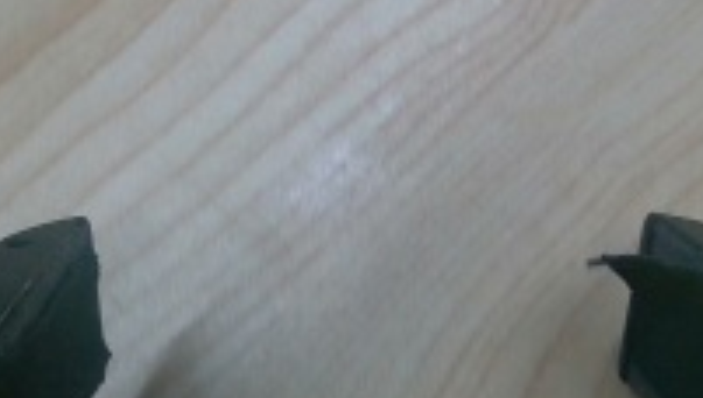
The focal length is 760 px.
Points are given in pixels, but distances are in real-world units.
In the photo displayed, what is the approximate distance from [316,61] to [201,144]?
27 millimetres

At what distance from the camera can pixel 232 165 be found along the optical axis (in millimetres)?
139

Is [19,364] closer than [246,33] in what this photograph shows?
Yes

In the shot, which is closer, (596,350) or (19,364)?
(19,364)

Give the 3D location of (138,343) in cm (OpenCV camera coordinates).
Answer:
(-3.7, 2.5, 12.8)

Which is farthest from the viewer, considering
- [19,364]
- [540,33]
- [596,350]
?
[540,33]

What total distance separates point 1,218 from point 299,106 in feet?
0.193

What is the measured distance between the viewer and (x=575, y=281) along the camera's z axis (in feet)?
0.427

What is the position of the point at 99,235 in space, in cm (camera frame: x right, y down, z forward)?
(-4.6, 0.7, 13.6)

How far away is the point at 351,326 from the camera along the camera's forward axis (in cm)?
12.8

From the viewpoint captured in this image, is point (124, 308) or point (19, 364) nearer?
point (19, 364)

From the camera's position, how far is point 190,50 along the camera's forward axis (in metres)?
0.148

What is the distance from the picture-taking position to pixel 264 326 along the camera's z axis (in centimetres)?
12.9

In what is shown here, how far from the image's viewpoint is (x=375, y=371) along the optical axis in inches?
4.96

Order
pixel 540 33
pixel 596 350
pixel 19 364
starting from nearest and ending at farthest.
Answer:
1. pixel 19 364
2. pixel 596 350
3. pixel 540 33

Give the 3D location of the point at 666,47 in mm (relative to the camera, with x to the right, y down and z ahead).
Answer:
(57, -27, 144)

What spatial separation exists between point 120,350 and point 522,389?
6.9cm

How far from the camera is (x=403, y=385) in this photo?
12.5cm

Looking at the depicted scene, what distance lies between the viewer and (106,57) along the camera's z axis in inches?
5.82

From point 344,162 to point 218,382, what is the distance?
1.77 inches

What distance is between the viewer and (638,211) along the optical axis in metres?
0.134

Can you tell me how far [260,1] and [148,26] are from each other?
0.073 feet

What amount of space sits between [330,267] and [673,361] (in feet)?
0.191
